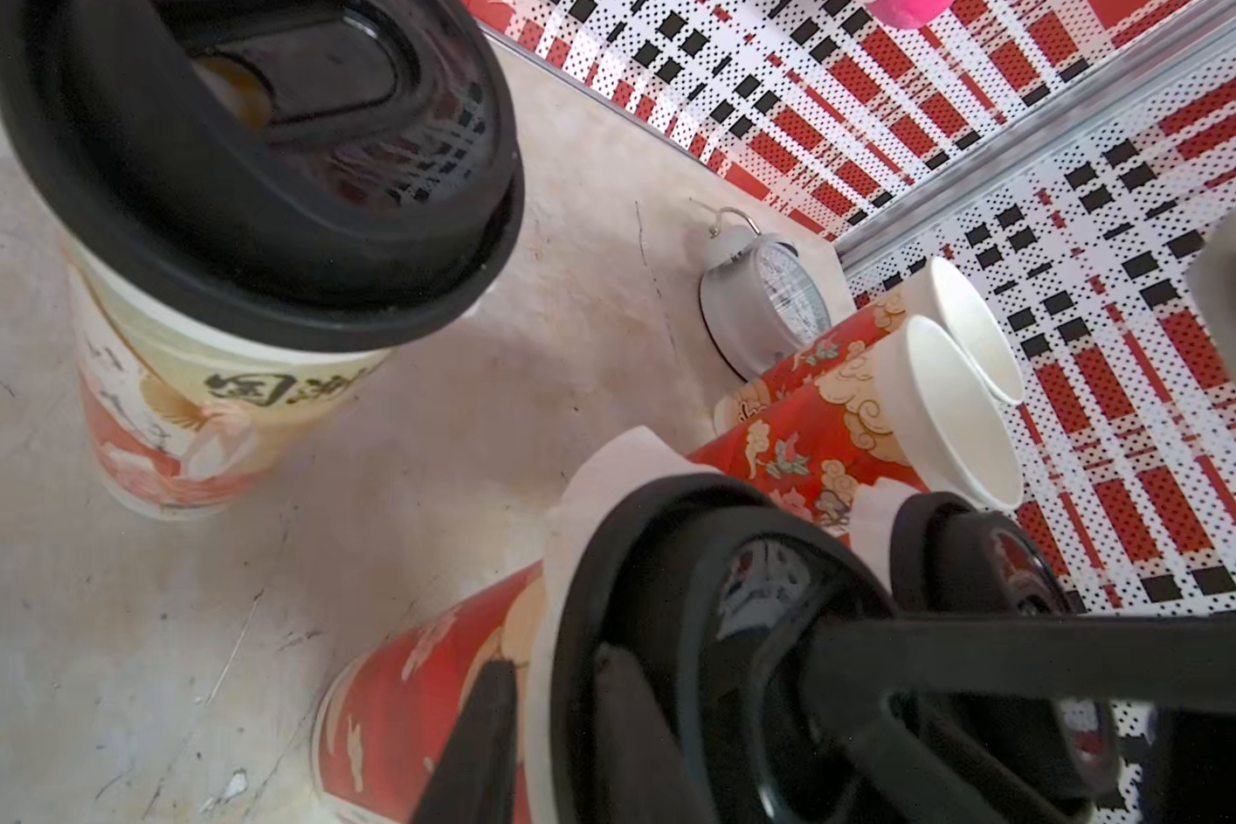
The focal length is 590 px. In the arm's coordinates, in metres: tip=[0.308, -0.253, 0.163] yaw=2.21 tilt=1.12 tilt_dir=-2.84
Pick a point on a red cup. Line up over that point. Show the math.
Red cup: pixel (404, 704)
Where the gripper would land: (552, 685)
Error right in the image ≈ 0.006 m, after correcting for the viewing angle (in raw pixels, the point is left of the landing spot)
Error up in the image ≈ 0.000 m
Image right, in the arm's axes = (cos(yaw), sin(yaw)) = (cos(2.21), sin(2.21)) = (-0.597, 0.803)
Image up, in the arm's axes = (-sin(yaw), cos(yaw)) = (-0.803, -0.597)
Move = error right × image right + error up × image up = 0.006 × (-0.597, 0.803) + 0.000 × (-0.803, -0.597) = (-0.004, 0.005) m
Goal = tip + move = (0.308, -0.253) + (-0.004, 0.005) = (0.304, -0.248) m
Length of the move = √((-0.004)² + 0.005²) = 0.006 m
Lined up to begin with (within 0.02 m)? 0.006 < 0.02, so yes
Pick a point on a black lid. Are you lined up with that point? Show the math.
Black lid: pixel (749, 585)
Where the gripper would land: (552, 685)
Error right in the image ≈ 0.027 m
Error up in the image ≈ 0.014 m
Image right, in the arm's axes = (cos(yaw), sin(yaw)) = (cos(2.21), sin(2.21)) = (-0.597, 0.803)
Image up, in the arm's axes = (-sin(yaw), cos(yaw)) = (-0.803, -0.597)
Move = error right × image right + error up × image up = 0.027 × (-0.597, 0.803) + 0.014 × (-0.803, -0.597) = (-0.027, 0.013) m
Goal = tip + move = (0.308, -0.253) + (-0.027, 0.013) = (0.281, -0.240) m
Length of the move = √((-0.027)² + 0.013²) = 0.030 m
Lined up (within 0.02 m)? 0.030 ≥ 0.02, so no
